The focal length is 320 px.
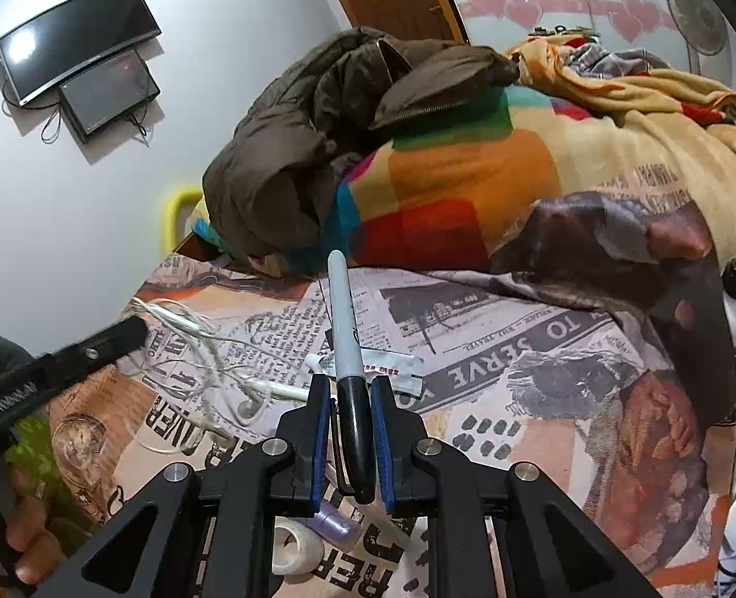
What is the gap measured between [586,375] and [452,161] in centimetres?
25.4

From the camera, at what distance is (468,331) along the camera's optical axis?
0.24 m

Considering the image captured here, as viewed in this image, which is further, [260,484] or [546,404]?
[546,404]

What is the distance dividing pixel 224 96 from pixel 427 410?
5.618 feet

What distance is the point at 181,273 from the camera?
2.109ft

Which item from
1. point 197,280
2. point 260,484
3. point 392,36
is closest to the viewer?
point 260,484

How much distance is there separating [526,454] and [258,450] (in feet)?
0.53

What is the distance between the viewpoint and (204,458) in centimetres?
23.1

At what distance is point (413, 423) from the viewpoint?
0.09m

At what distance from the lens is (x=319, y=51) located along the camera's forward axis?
38.6cm

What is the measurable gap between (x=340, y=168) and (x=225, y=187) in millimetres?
147

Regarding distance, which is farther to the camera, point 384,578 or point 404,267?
point 404,267

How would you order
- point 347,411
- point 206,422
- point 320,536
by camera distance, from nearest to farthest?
point 347,411 < point 320,536 < point 206,422

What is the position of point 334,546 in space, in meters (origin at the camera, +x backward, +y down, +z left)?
(-0.154, 0.154, 0.018)

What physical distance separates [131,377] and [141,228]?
0.98m

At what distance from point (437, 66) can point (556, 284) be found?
29.4 cm

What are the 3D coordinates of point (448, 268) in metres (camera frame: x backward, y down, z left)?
(-0.343, -0.034, -0.089)

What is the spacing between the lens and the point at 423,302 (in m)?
0.28

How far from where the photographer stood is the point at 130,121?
0.89 meters

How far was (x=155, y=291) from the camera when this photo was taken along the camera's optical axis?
0.60 m

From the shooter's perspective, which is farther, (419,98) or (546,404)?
(419,98)

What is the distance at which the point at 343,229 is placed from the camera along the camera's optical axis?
0.40 metres

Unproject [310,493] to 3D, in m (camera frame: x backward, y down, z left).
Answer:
(-0.064, 0.046, 0.013)
